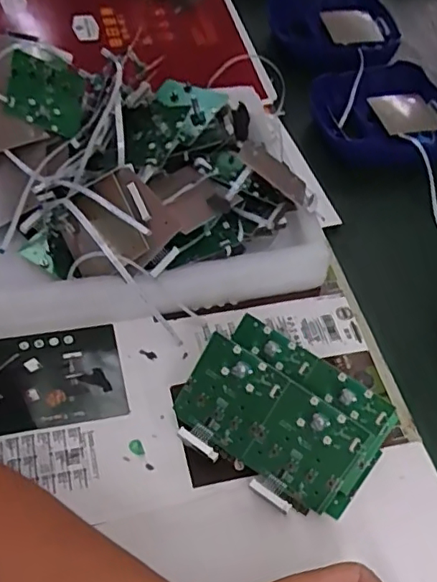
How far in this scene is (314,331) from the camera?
0.569m

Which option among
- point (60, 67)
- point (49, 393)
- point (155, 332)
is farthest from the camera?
point (60, 67)

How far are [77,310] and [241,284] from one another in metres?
0.162

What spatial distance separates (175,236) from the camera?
0.525 metres

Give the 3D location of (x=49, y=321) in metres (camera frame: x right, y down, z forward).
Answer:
(-0.158, 0.033, 0.537)

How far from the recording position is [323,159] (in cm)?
75.4

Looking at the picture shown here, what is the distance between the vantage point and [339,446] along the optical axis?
16.56 inches

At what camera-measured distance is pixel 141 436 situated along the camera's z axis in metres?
0.477

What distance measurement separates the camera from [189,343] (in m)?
0.547

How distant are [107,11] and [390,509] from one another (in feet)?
2.586

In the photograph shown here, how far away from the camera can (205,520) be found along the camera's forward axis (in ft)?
1.433

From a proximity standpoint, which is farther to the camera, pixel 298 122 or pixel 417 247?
pixel 298 122

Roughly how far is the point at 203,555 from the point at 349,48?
28.59 inches

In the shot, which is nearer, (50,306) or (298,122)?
(50,306)

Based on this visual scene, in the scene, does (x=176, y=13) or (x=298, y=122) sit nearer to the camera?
(x=298, y=122)

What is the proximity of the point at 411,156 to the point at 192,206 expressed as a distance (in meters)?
0.320

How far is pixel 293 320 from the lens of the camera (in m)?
0.574

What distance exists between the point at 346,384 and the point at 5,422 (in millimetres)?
292

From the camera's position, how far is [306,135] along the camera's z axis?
0.777 meters

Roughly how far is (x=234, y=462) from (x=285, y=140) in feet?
1.211

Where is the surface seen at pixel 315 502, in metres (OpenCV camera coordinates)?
(0.078, 0.171, 0.425)

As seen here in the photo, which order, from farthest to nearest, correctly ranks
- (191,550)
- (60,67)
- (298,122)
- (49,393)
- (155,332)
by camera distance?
(298,122) → (60,67) → (155,332) → (49,393) → (191,550)

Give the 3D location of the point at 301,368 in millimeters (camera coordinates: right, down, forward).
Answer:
(70, 68, 468)
